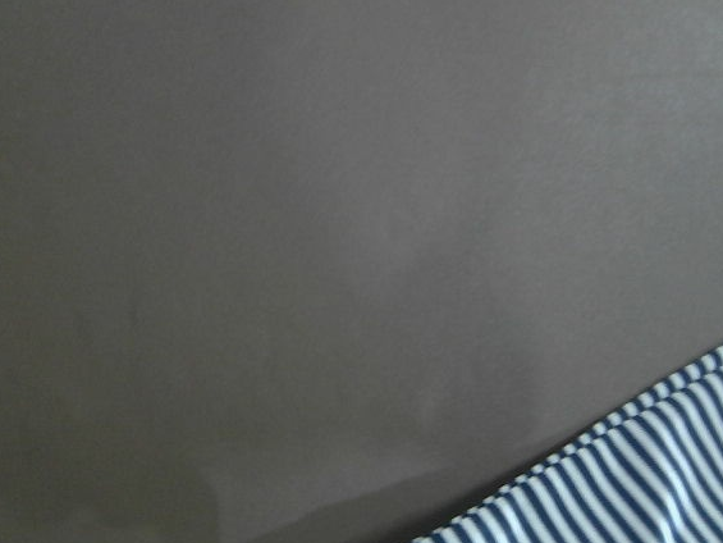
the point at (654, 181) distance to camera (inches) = 7
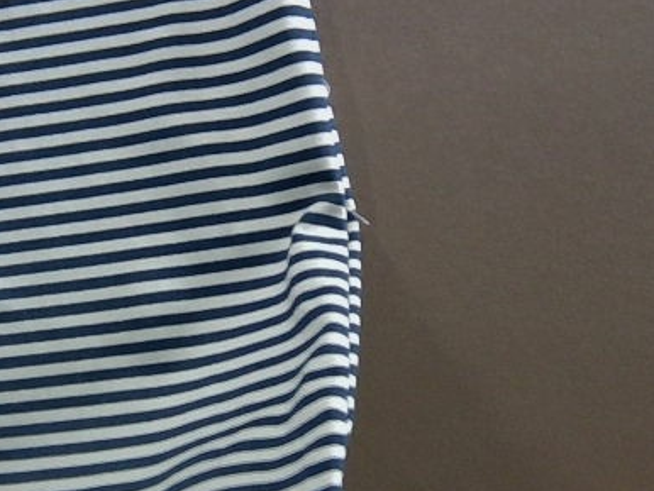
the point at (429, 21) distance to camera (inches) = 9
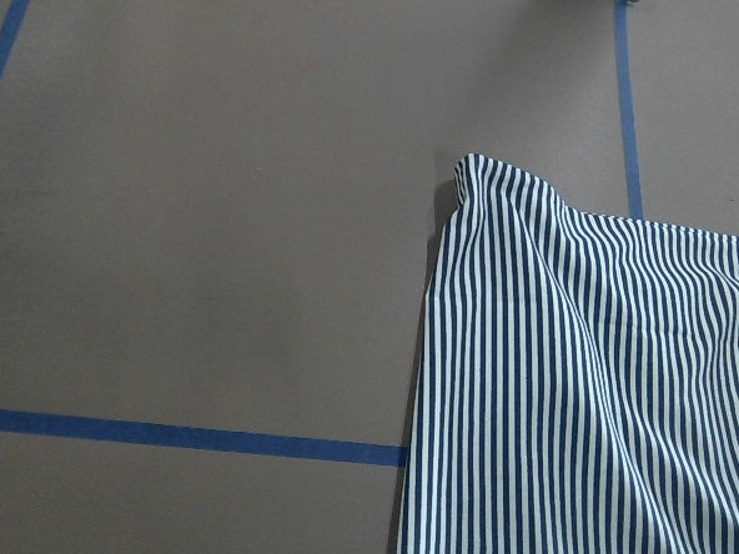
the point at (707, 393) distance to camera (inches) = 13
